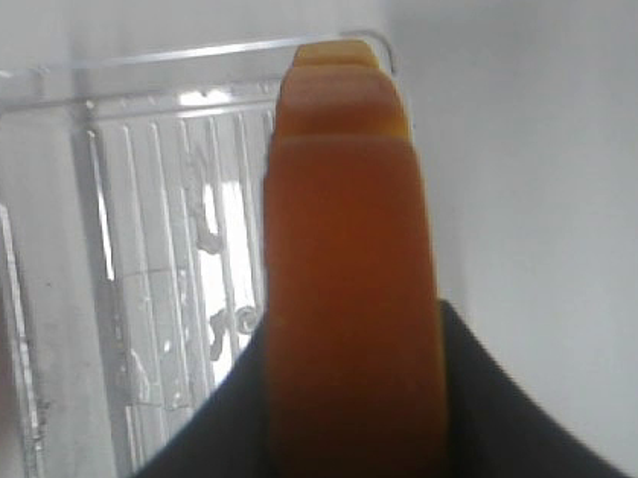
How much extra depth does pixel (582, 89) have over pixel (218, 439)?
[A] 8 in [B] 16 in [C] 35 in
A
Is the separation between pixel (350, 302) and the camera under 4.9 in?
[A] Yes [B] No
A
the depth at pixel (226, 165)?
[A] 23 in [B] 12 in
B
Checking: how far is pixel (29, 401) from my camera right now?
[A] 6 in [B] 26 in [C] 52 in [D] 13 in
D
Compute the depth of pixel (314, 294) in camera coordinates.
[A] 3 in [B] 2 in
A
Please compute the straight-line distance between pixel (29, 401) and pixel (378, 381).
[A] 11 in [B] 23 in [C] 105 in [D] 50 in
A
